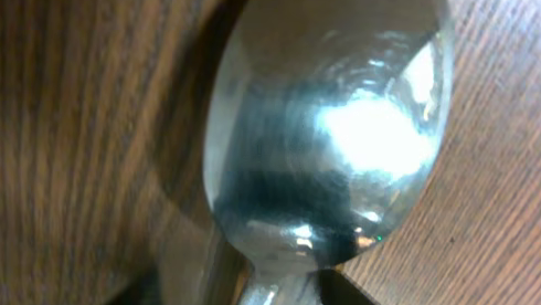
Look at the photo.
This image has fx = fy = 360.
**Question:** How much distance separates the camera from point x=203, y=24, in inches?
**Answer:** 2.6 inches

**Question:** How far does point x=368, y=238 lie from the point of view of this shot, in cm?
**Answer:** 7.4 centimeters

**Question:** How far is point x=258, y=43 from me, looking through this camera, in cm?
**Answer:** 6.2 centimeters

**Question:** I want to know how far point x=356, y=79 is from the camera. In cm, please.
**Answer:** 6.3 centimeters

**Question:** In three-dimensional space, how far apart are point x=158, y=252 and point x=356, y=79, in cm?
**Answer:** 6.2 centimeters

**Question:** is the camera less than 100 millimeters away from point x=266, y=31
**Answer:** yes

